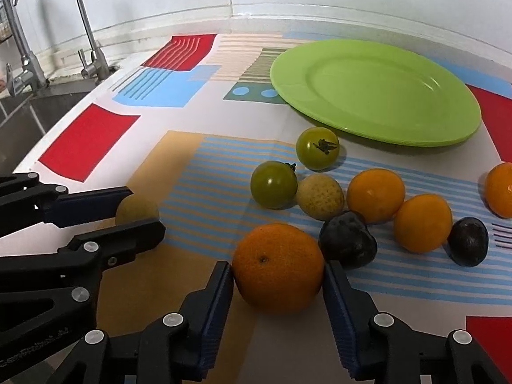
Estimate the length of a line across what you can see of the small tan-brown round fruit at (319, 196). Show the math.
Actual size ≈ 2.5 cm
Endpoints: (301, 209), (339, 184)
Apparent size = √((339 - 301)² + (209 - 184)²) = 45 px
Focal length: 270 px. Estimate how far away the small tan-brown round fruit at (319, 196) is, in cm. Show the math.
Depth = focal length · actual size / apparent size = 270 · 2.5 / 45 = 15.0 cm
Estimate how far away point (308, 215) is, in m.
0.158
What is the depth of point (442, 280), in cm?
12.9
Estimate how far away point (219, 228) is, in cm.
15.9
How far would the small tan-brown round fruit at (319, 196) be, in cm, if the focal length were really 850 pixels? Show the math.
Depth = focal length · actual size / apparent size = 850 · 2.5 / 45 = 47.2 cm
